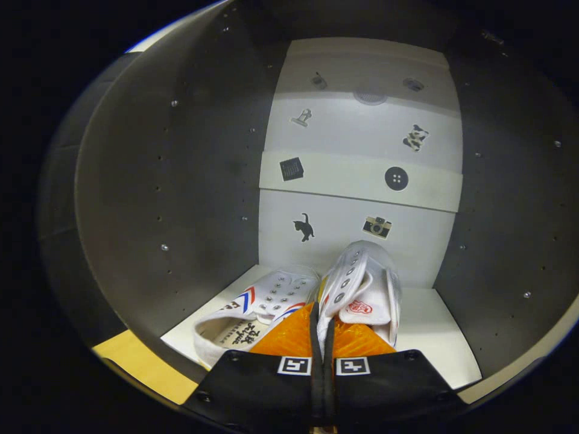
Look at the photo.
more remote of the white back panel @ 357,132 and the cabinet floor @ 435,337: white back panel
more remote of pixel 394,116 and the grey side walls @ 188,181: pixel 394,116
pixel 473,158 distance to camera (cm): 18
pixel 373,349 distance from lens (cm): 7
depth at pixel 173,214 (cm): 18
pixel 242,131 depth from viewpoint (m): 0.26
